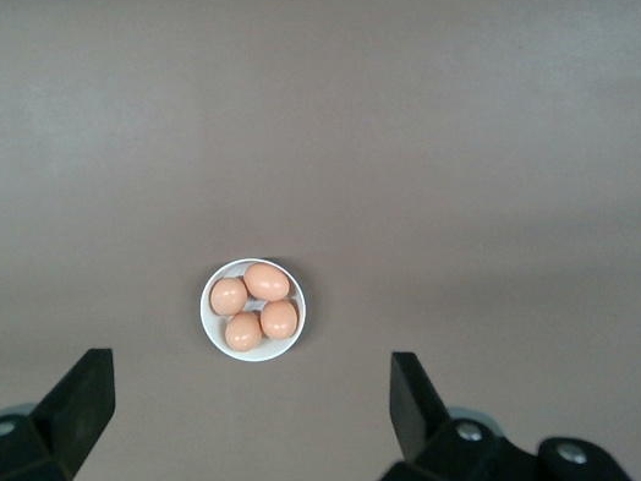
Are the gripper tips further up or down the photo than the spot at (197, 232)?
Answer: In the photo, the gripper tips appear further down.
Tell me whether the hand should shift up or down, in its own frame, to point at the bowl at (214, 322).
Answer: Go down.
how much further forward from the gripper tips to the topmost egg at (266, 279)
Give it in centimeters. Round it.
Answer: Roughly 35 cm.
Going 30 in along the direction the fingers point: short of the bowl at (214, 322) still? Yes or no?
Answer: No
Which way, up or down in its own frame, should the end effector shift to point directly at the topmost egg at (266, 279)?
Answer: You'd move down.
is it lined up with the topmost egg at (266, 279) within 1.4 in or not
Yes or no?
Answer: No
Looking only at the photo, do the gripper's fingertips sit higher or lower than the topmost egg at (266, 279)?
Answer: The gripper's fingertips are lower in the photo.
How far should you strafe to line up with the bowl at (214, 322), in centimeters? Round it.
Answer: Should be 7 cm left.
